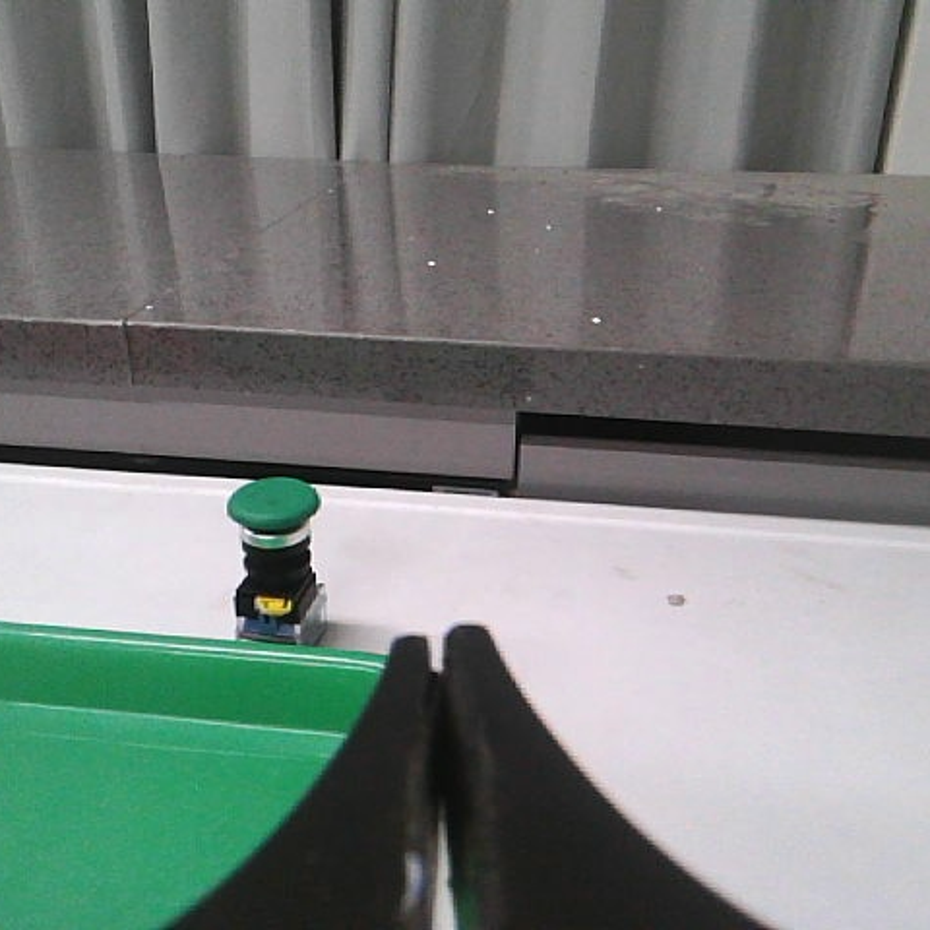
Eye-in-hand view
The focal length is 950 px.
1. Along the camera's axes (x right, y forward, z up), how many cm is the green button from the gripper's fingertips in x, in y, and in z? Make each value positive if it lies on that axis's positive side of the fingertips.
(-6.8, 27.4, 0.6)
